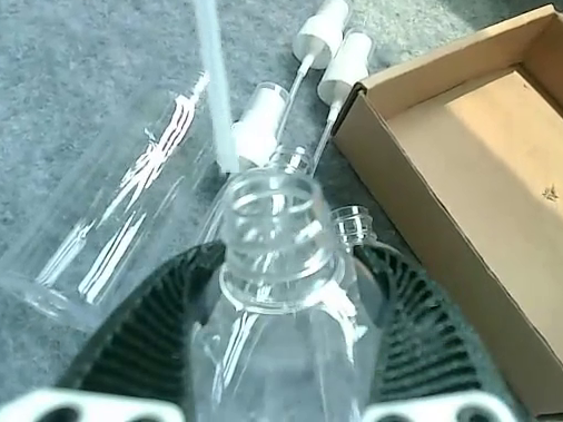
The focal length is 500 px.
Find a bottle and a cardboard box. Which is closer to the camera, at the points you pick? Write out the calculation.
Bottle: pixel (92, 244), depth ≈ 19.3 cm
Cardboard box: pixel (505, 146), depth ≈ 27.6 cm
Compare the depths: 19.3 < 27.6
Closer to the camera: bottle
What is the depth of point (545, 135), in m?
0.288
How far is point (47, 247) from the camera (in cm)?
18.8
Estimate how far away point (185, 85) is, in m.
0.241
